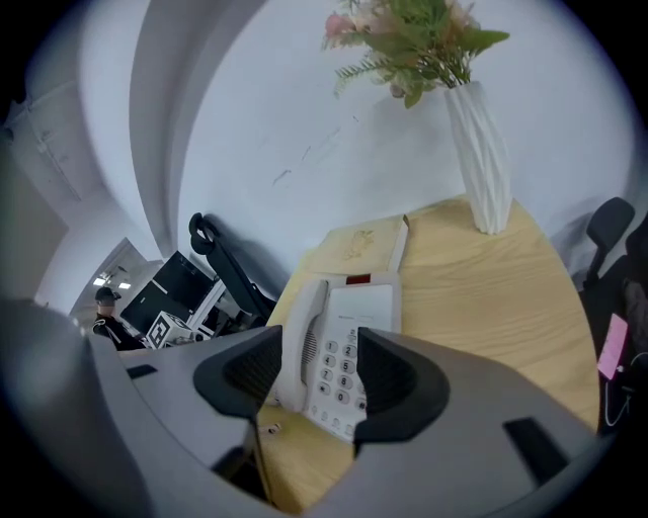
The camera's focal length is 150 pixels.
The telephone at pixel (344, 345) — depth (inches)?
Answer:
7 inches
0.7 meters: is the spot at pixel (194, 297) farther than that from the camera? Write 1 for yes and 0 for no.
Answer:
1
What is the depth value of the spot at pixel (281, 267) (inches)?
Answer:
30 inches
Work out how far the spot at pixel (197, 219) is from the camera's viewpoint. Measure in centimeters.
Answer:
60 centimeters
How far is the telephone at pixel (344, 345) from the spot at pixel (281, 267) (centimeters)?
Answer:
63 centimeters
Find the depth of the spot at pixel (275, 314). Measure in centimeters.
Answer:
42 centimeters
